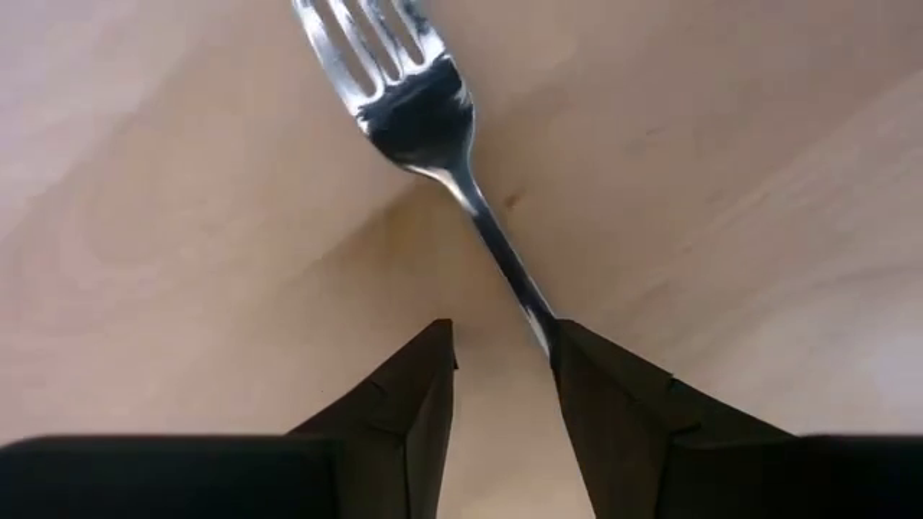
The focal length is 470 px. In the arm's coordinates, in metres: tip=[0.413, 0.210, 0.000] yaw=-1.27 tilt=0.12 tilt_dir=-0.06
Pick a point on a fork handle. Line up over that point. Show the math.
Fork handle: at (496, 253)
Where the gripper would land: (508, 345)
Error right in the image: about -0.003 m
Error up in the image: about 0.023 m
Image right, in the arm's axes = (cos(yaw), sin(yaw)) = (cos(-1.27), sin(-1.27)) = (0.296, -0.955)
Image up, in the arm's axes = (-sin(yaw), cos(yaw)) = (0.955, 0.296)
Move = error right * image right + error up * image up = -0.003 * (0.296, -0.955) + 0.023 * (0.955, 0.296) = (0.021, 0.010) m
New position = tip + move = (0.413, 0.210) + (0.021, 0.010) = (0.434, 0.220) m
Length of the move = sqrt(0.021^2 + 0.010^2) = 0.023 m
Already lined up (within 0.02 m)? 0.023 >= 0.02, so no
